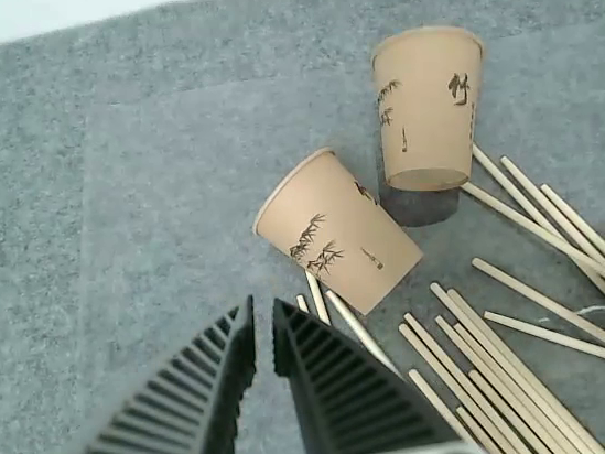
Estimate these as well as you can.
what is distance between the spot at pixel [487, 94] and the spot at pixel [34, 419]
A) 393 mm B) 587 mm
A
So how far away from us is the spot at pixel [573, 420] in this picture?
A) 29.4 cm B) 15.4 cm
A
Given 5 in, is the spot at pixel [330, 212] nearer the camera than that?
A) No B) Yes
A
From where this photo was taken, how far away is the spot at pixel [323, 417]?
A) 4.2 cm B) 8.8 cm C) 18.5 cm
B
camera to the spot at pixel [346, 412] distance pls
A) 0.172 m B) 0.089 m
B
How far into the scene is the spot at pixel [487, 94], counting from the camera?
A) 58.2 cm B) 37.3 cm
B
